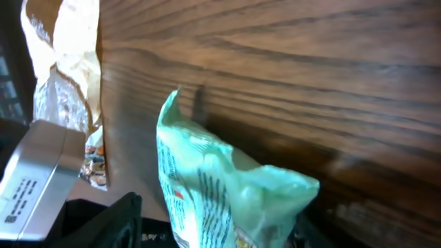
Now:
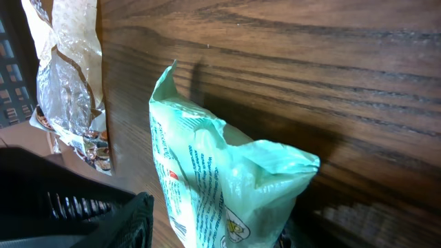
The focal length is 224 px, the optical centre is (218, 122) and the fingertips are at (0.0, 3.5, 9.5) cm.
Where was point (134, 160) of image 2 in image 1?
[131, 175]
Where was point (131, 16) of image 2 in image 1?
[132, 38]
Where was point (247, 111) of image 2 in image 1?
[245, 129]
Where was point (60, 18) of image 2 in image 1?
[60, 38]
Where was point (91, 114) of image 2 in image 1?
[88, 130]
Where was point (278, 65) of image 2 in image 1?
[269, 86]
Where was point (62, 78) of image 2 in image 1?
[60, 96]
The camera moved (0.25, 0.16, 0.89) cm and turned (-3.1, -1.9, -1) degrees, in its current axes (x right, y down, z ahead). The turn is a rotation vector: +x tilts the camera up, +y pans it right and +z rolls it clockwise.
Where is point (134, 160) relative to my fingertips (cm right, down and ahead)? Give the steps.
In image 1: (131, 175)
Lens distortion: small
Corrected for the turn = (131, 175) rotated by (3.1, 1.9, 1) degrees = (140, 160)
Shift in x = 140 - 134 = 6 px, too small to triangulate
Estimated depth ≈ 21.6 cm
Right of the camera = (x - centre x) * depth / focal length = (134 - 218) * 21.6 / 224 = -8.1 cm
Down from the camera = (y - centre y) * depth / focal length = (160 - 122) * 21.6 / 224 = 3.7 cm
From the fingertips = (right, down, depth) - fingertips = (-8.1, 3.7, 21.6) - (0.0, 3.5, 9.5) = (-8.1, 0.2, 12.1) cm
Between the fingers? no
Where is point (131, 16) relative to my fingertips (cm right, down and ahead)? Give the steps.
In image 1: (132, 38)
Lens distortion: small
Corrected for the turn = (132, 38) rotated by (3.1, 1.9, 1) degrees = (140, 24)
Shift in x = 140 - 131 = 9 px, too small to triangulate
Estimated depth ≈ 14.2 cm
Right of the camera = (x - centre x) * depth / focal length = (131 - 218) * 14.2 / 224 = -5.5 cm
Down from the camera = (y - centre y) * depth / focal length = (16 - 122) * 14.2 / 224 = -6.7 cm
From the fingertips = (right, down, depth) - fingertips = (-5.5, -6.7, 14.2) - (0.0, 3.5, 9.5) = (-5.5, -10.2, 4.7) cm
Between the fingers? no
